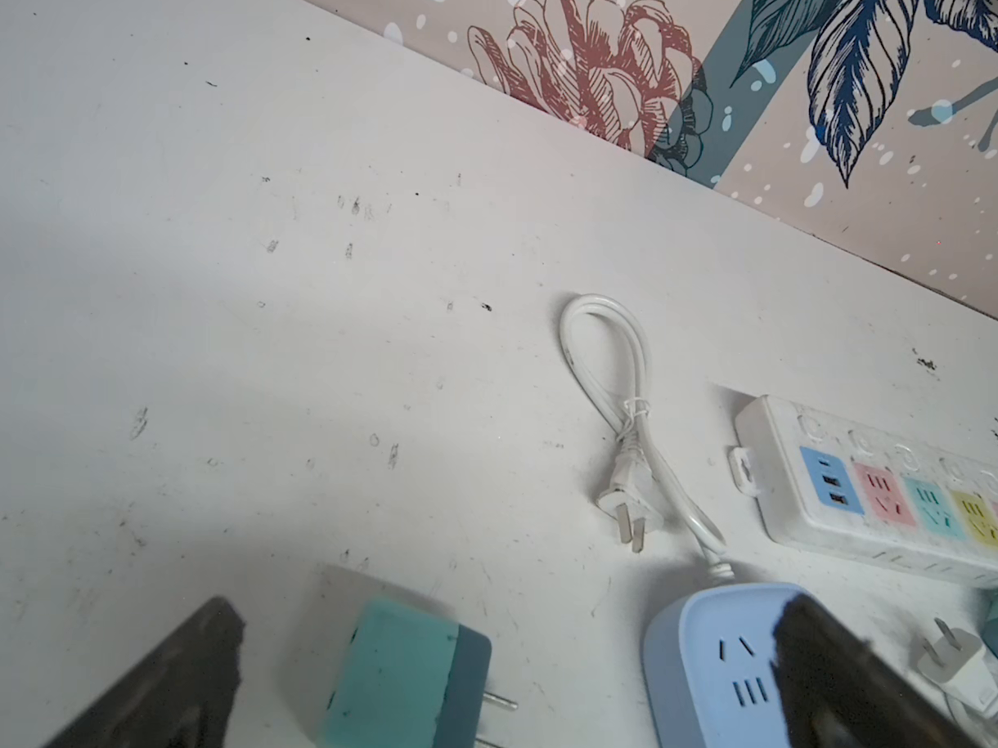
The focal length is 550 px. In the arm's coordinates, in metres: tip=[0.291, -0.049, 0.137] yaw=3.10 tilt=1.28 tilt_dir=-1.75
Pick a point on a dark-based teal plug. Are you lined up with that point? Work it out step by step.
Dark-based teal plug: pixel (402, 716)
Spot straight below the gripper: (357, 740)
Gap right in the picture ≈ 0.013 m
Gap up in the picture ≈ 0.007 m
Picture right, in the arm's axes = (cos(yaw), sin(yaw)) = (cos(3.10), sin(3.10)) = (-0.999, 0.042)
Picture up, in the arm's axes = (-sin(yaw), cos(yaw)) = (-0.042, -0.999)
Move = gap right * picture right + gap up * picture up = 0.013 * (-0.999, 0.042) + 0.007 * (-0.042, -0.999) = (-0.013, -0.006) m
Target = tip + move = (0.291, -0.049) + (-0.013, -0.006) = (0.278, -0.055) m
Distance to move = sqrt((-0.013)^2 + (-0.006)^2) = 0.014 m
Lined up (within 0.02 m)? 0.014 < 0.02, so yes
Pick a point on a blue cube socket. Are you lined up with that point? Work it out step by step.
Blue cube socket: pixel (828, 471)
Spot straight below the gripper: (357, 740)
Gap right in the picture ≈ 0.247 m
Gap up in the picture ≈ 0.130 m
Picture right, in the arm's axes = (cos(yaw), sin(yaw)) = (cos(3.10), sin(3.10)) = (-0.999, 0.042)
Picture up, in the arm's axes = (-sin(yaw), cos(yaw)) = (-0.042, -0.999)
Move = gap right * picture right + gap up * picture up = 0.247 * (-0.999, 0.042) + 0.130 * (-0.042, -0.999) = (-0.252, -0.119) m
Target = tip + move = (0.291, -0.049) + (-0.252, -0.119) = (0.039, -0.168) m
Distance to move = sqrt((-0.252)^2 + (-0.119)^2) = 0.279 m
Lined up (within 0.02 m)? 0.279 >= 0.02, so no
